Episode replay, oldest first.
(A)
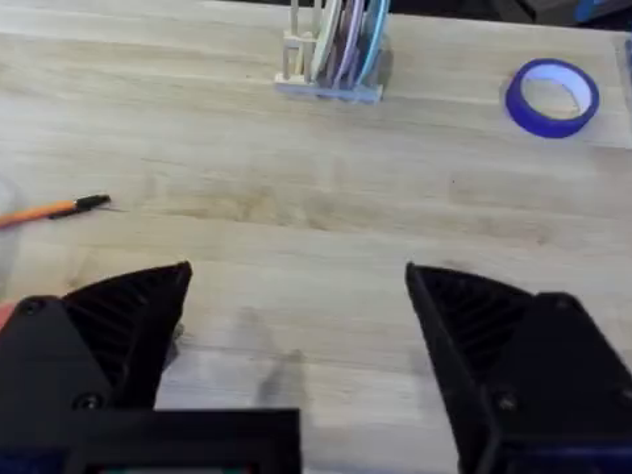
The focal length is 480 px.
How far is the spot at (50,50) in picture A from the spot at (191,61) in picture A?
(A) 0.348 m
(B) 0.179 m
B
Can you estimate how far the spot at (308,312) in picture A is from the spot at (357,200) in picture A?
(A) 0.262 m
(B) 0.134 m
B
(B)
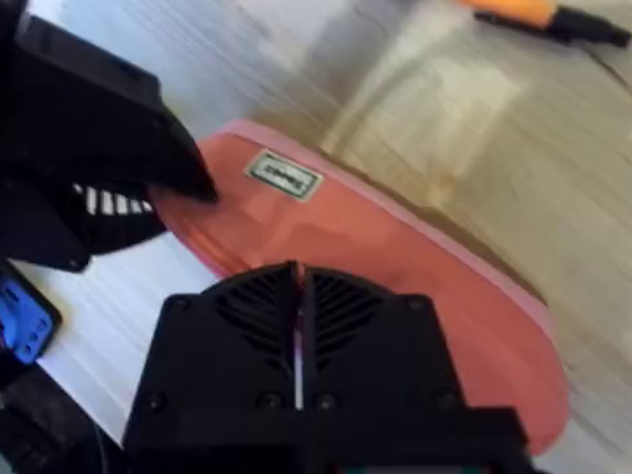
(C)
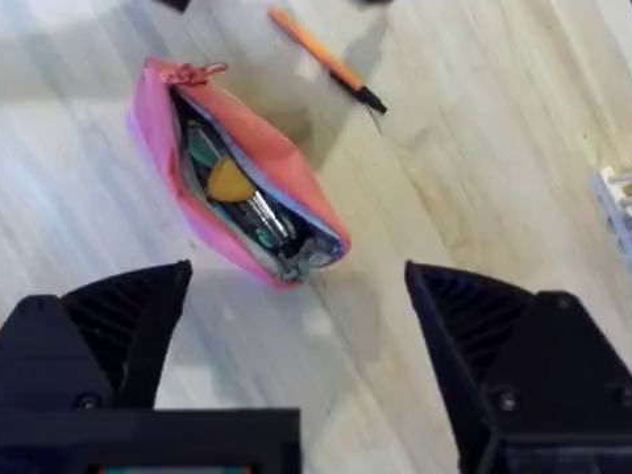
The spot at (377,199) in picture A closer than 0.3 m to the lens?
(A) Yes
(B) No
B
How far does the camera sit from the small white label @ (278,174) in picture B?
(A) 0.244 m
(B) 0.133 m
A
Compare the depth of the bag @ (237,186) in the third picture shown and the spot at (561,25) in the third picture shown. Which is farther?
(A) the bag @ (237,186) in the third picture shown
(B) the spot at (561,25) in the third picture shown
B
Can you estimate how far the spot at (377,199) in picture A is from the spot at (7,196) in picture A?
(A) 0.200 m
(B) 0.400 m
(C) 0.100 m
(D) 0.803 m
B
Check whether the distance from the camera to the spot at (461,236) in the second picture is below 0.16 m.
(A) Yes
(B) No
B
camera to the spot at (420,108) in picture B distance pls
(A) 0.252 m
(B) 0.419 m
A
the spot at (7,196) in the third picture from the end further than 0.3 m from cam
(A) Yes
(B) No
A
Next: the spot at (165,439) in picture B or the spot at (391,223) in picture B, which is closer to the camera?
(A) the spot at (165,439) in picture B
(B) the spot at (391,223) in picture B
A
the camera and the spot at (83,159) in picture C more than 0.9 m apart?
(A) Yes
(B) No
B
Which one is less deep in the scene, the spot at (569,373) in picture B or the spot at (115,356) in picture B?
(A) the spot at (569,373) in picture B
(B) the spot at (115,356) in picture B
A
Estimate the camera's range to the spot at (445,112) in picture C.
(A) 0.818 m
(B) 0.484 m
B
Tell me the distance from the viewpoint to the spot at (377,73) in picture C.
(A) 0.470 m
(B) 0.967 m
A
